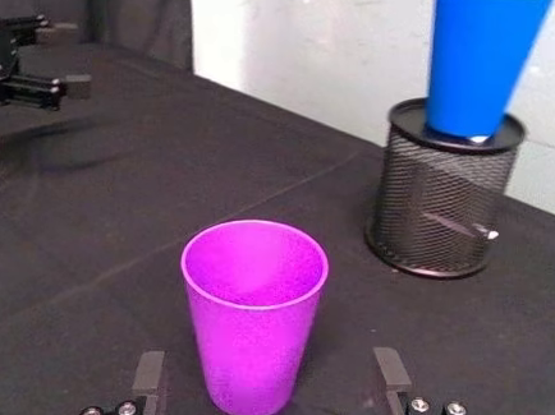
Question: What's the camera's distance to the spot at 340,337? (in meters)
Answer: Roughly 0.298 meters.

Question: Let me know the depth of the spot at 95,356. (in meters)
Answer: Its depth is about 0.270 meters.

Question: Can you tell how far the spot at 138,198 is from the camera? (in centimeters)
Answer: 41.8 centimeters.

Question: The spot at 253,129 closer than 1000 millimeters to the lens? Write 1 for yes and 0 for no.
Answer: 1

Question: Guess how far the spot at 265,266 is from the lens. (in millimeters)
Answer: 260 millimeters, roughly.

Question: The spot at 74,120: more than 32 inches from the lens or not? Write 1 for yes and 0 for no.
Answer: 0

